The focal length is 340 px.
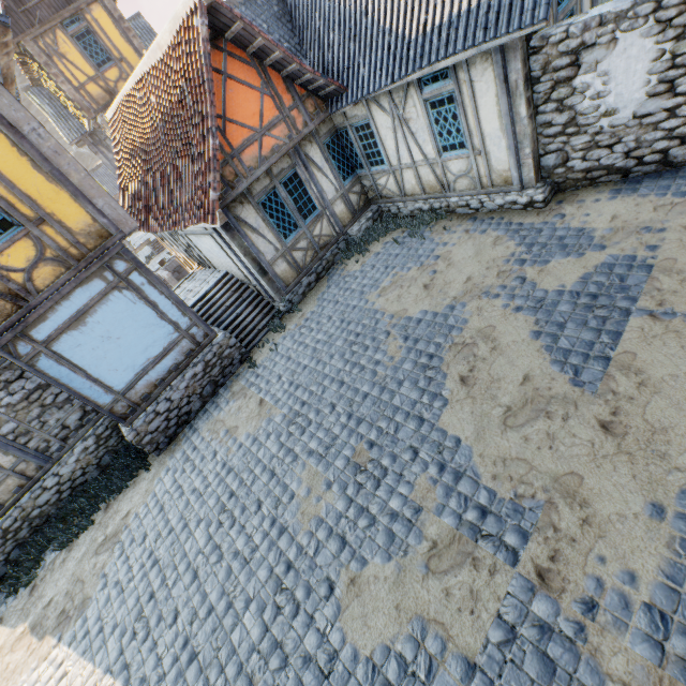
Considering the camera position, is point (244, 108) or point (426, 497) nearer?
point (426, 497)

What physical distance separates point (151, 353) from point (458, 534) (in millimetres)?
7372

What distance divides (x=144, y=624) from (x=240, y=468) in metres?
2.74

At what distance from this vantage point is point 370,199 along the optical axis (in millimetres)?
11195

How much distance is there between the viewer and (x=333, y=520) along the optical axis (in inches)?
209

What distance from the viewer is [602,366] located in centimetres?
491

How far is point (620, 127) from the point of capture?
652cm

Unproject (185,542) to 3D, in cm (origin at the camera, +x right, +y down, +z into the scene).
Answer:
(-291, 371, 636)

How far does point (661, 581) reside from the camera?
334 centimetres

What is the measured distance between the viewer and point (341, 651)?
4180 mm

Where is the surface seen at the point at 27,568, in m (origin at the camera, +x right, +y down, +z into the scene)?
(-7.24, 5.18, 7.87)

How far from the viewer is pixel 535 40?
6.11 m

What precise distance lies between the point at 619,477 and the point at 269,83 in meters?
9.70

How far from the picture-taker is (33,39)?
45.0 feet

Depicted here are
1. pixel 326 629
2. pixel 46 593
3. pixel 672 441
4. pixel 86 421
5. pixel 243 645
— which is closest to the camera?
pixel 672 441

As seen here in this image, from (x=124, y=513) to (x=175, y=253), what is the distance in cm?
902

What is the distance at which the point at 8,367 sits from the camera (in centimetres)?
764

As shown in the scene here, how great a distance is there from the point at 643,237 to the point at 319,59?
338 inches

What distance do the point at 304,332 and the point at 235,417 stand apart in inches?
106

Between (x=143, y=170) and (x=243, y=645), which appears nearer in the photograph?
(x=243, y=645)

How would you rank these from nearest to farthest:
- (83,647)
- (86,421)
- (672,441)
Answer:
(672,441) < (83,647) < (86,421)

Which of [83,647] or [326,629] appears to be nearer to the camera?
[326,629]

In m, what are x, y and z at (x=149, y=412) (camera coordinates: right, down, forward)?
(-4.60, 1.64, 8.15)
